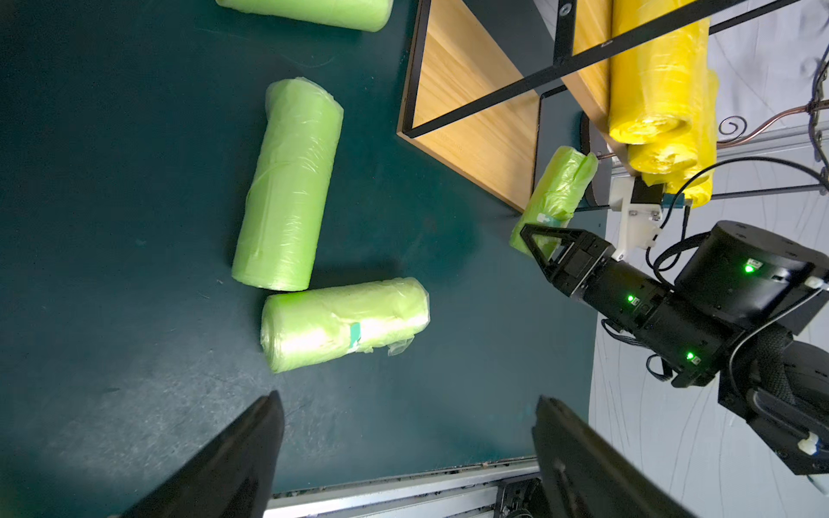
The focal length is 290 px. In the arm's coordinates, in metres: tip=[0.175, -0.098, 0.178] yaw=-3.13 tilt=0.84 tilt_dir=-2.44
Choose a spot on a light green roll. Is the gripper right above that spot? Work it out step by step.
Light green roll: at (317, 324)
Going straight down, the gripper lands at: (282, 334)
Gap right in the picture ≈ 0.024 m
Gap up in the picture ≈ 0.004 m
Picture right, in the arm's axes = (cos(yaw), sin(yaw)) = (cos(-3.13), sin(-3.13)) = (-1.000, -0.012)
Picture up, in the arm's axes = (-sin(yaw), cos(yaw)) = (0.012, -1.000)
Move = gap right × picture right + gap up × picture up = 0.024 × (-1.000, -0.012) + 0.004 × (0.012, -1.000) = (-0.024, -0.004) m
New position = tip + move = (0.175, -0.098) + (-0.024, -0.004) = (0.151, -0.102) m
Distance to move = √((-0.024)² + (-0.004)²) = 0.024 m
Lined up (within 0.02 m)? 0.024 ≥ 0.02, so no
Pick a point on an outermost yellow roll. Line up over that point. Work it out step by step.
Outermost yellow roll: at (652, 72)
Going straight down, the gripper lands at: (282, 334)
Gap right in the picture ≈ 0.187 m
Gap up in the picture ≈ 0.165 m
Picture right, in the arm's axes = (cos(yaw), sin(yaw)) = (cos(-3.13), sin(-3.13)) = (-1.000, -0.012)
Picture up, in the arm's axes = (-sin(yaw), cos(yaw)) = (0.012, -1.000)
Move = gap right × picture right + gap up × picture up = 0.187 × (-1.000, -0.012) + 0.165 × (0.012, -1.000) = (-0.185, -0.167) m
New position = tip + move = (0.175, -0.098) + (-0.185, -0.167) = (-0.010, -0.265) m
Distance to move = √((-0.185)² + (-0.167)²) = 0.249 m
Lined up before moving (within 0.02 m)? 0.249 ≥ 0.02, so no
